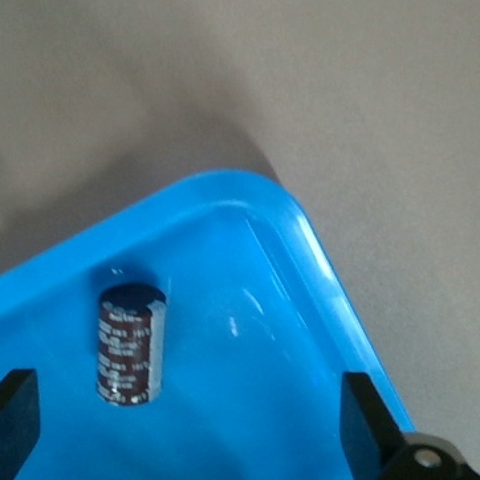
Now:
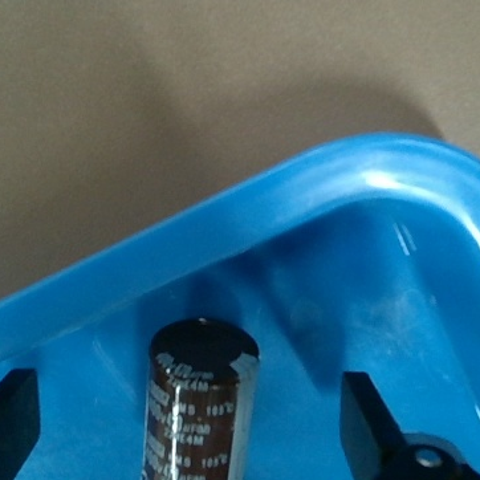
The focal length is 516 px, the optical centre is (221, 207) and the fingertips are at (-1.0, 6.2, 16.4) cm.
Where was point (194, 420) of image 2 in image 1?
[126, 340]
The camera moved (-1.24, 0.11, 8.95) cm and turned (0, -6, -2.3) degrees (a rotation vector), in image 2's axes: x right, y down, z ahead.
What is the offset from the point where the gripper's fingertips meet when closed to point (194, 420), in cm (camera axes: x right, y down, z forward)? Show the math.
Match in image 1: (126, 340)
Lens distortion: small
Corrected for the turn = (126, 340) rotated by (0, 6, 2.3) degrees = (176, 335)
Disparity in y = 335 − 420 = -85 px
Pixels from centre = 335 − 207 = 128 px
Depth = (focal length × move down − pixels from centre × move ahead) / disparity = (516 × 0.11 − 128 × 8.95) / (-85) = (56.76 − 1145.6) / (-85) = -1088.84 / (-85) = 12.8 cm
Right of the camera = (x − centre x) × depth / focal length = (194 − 221) × 12.8 / 516 = -0.7 cm
Down from the camera = (y − centre y) × depth / focal length = (420 − 207) × 12.8 / 516 = 5.3 cm
Offset = (right, down, depth) − fingertips = (-0.7, 5.3, 12.8) − (-1.0, 6.2, 16.4) = (0.3, -0.9, -3.6) cm
Would closing now pinch that exact spot? maybe
